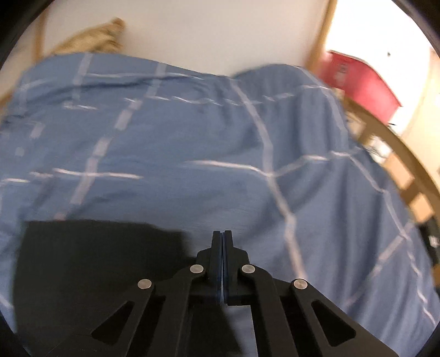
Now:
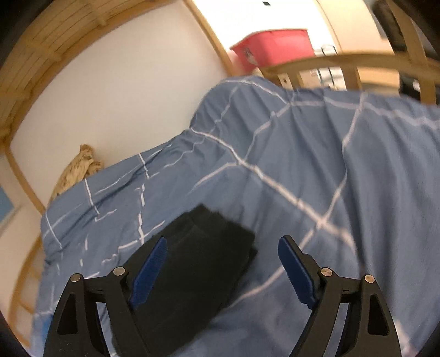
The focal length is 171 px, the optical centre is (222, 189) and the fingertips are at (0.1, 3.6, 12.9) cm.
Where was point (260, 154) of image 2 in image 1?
[303, 199]
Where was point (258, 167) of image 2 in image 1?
[293, 218]
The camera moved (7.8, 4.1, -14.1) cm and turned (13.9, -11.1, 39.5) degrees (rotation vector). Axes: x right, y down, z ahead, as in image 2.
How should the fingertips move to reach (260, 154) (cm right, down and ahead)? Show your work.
Same point in image 1: (303, 199)
Lens distortion: small
Corrected for the turn = (303, 199) rotated by (-13.9, 11.1, -39.5) degrees = (346, 169)
Shift in x = 346 - 260 = 86 px
Pixels from centre = 346 - 222 = 124 px
Depth = (focal length × move right - pixels from centre × move ahead) / shift = (171 × 7.8 - 124 × (-14.1)) / 86 = (1333.8 - (-1748.4)) / 86 = 3082.2 / 86 = 35.8 cm
Right of the camera ≈ 8.3 cm
Down from the camera ≈ -7.5 cm
From the fingertips = (right, down, depth) - fingertips = (8.3, -7.5, 35.8) - (0.1, 3.6, 12.9) = (8.2, -11.1, 22.9) cm
Between the fingers? no
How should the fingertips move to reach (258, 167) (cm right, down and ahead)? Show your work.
Same point in image 1: (293, 218)
Lens distortion: small
Corrected for the turn = (293, 218) rotated by (-13.9, 11.1, -39.5) degrees = (355, 192)
Shift in x = 355 - 258 = 97 px
Pixels from centre = 355 - 222 = 133 px
Depth = (focal length × move right - pixels from centre × move ahead) / shift = (171 × 7.8 - 133 × (-14.1)) / 97 = (1333.8 - (-1875.3)) / 97 = 3209.1 / 97 = 33.1 cm
Right of the camera = (x - centre x) × depth / focal length = (258 - 222) × 33.1 / 171 = 7.0 cm
Down from the camera = (y - centre y) × depth / focal length = (167 - 189) × 33.1 / 171 = -4.3 cm
From the fingertips = (right, down, depth) - fingertips = (7.0, -4.3, 33.1) - (0.1, 3.6, 12.9) = (6.9, -7.9, 20.2) cm
Between the fingers? no
